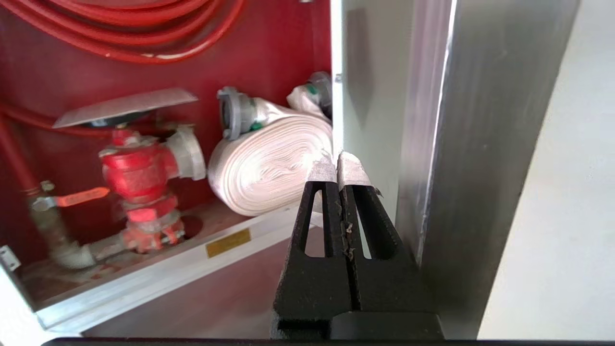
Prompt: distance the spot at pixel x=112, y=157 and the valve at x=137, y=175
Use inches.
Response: Roughly 1.9in

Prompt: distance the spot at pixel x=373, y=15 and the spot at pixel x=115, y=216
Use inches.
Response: Roughly 25.5in

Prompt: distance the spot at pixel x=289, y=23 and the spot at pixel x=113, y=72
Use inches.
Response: Roughly 14.8in

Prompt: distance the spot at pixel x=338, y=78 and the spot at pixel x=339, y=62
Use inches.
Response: Roughly 1.2in

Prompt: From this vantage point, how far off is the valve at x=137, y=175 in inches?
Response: Roughly 21.2in

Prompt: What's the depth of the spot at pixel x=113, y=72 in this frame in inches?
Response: Roughly 22.3in

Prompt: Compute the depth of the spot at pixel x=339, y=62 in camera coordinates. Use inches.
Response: Roughly 24.7in

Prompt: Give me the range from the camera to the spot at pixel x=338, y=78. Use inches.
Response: Roughly 25.0in

